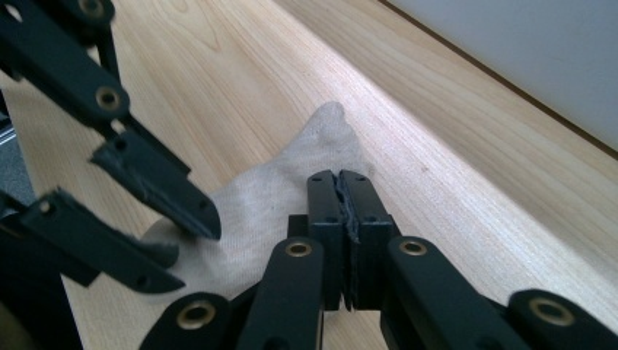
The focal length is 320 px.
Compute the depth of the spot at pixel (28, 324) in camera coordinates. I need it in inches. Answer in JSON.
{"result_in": 8.7}

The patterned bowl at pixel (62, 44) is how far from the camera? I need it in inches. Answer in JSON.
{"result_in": null}

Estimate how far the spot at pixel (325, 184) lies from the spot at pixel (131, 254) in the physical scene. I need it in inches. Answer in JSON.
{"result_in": 2.2}

